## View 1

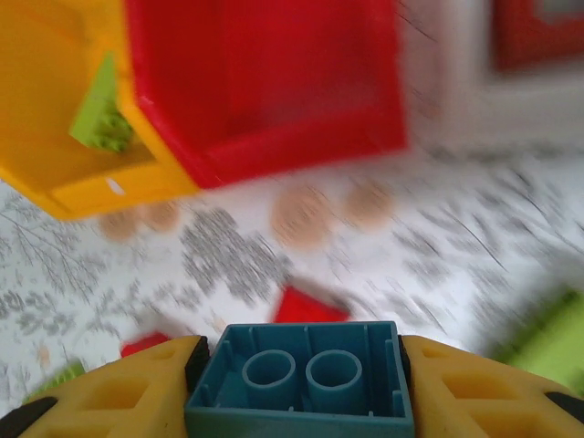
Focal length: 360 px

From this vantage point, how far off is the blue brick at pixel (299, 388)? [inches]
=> 3.3
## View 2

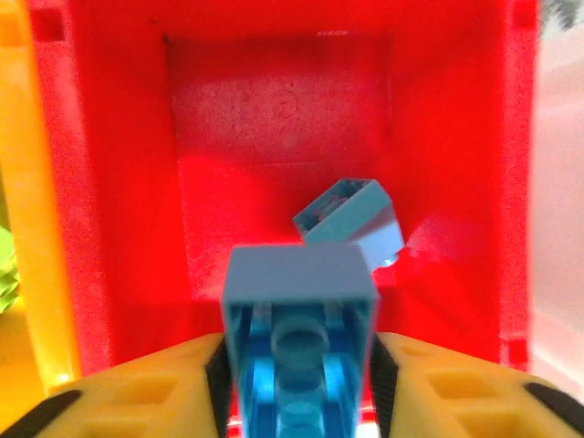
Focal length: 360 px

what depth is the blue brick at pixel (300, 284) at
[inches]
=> 3.0
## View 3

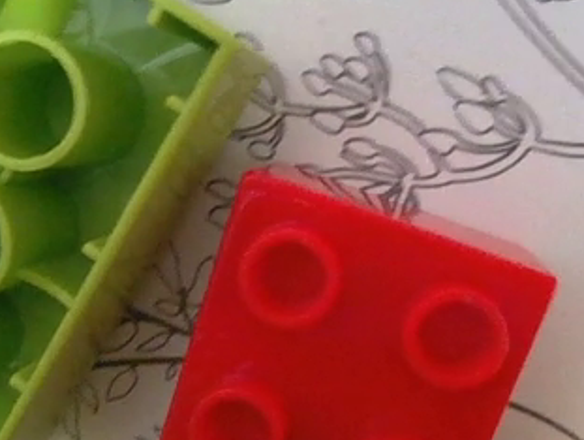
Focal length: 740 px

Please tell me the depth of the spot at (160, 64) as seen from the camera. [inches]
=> 3.4
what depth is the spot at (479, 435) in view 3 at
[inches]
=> 2.8
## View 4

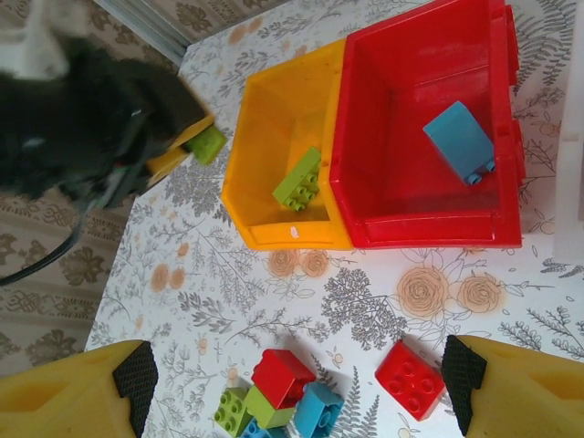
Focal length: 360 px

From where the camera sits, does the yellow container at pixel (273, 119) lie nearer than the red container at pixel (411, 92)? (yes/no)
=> No.
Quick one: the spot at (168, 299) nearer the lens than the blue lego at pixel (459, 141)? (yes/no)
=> No.
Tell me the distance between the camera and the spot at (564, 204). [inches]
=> 7.6
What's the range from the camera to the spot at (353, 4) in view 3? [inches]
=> 3.4
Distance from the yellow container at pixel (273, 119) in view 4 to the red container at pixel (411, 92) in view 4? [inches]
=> 5.7
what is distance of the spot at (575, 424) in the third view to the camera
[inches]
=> 3.4
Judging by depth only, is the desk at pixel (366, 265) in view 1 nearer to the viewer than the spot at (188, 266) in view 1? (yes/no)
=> Yes.
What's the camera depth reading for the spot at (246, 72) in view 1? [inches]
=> 9.2
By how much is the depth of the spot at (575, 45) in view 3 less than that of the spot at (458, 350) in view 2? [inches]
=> 1.5
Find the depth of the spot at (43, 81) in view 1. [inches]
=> 9.6
